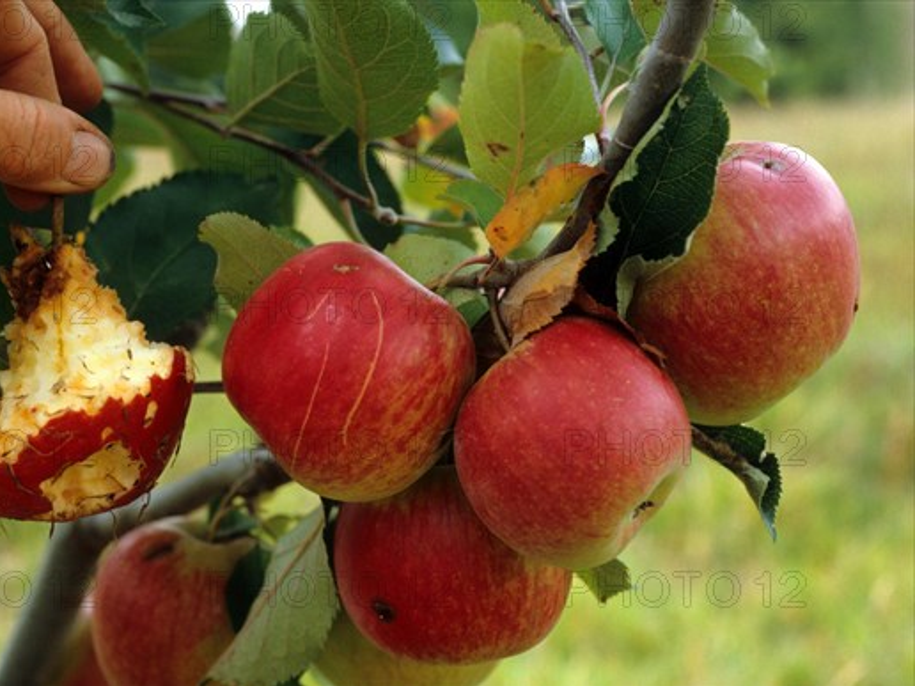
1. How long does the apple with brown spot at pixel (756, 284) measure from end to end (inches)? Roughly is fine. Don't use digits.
three inches
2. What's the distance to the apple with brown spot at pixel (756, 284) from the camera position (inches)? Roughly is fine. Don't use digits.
nineteen inches
